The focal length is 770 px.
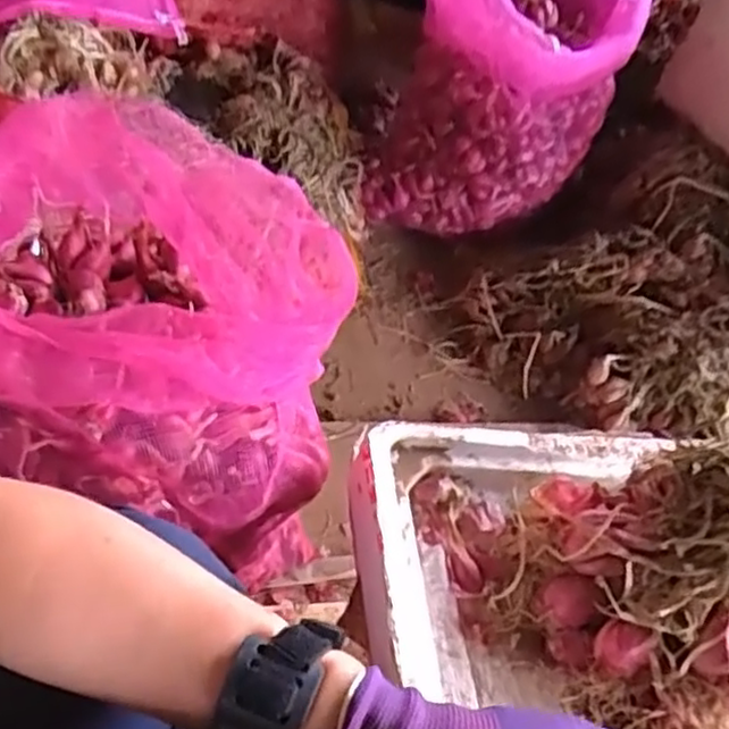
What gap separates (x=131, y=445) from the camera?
0.482 meters

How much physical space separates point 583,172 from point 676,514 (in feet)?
3.973

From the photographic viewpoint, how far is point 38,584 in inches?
11.76

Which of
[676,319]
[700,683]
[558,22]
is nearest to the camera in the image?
[700,683]

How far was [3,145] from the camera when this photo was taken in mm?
560

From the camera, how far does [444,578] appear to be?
19.15 inches

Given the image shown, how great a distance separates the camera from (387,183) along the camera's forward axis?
1.355 m

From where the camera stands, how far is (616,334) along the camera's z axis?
117.7 cm

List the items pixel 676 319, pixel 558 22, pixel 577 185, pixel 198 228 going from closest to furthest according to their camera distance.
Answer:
pixel 198 228 → pixel 676 319 → pixel 558 22 → pixel 577 185

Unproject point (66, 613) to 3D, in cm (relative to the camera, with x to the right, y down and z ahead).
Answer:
(-12.7, 10.6, 29.9)

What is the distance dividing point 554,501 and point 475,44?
912mm

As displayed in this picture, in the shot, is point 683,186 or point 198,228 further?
point 683,186

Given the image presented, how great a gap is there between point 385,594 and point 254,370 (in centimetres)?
15.1

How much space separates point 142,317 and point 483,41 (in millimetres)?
937

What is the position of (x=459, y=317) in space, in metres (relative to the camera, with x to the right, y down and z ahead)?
(0.137, -0.062, 1.267)

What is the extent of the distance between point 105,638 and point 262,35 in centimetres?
126.9

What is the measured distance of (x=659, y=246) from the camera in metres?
1.254

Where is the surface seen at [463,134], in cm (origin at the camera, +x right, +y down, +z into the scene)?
(13.7, -33.6, 128.5)

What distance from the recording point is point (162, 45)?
1.310 metres

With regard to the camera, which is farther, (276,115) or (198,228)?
(276,115)

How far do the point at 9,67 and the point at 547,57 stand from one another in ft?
2.407

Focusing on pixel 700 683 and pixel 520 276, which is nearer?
pixel 700 683

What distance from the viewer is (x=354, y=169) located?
1.338 metres
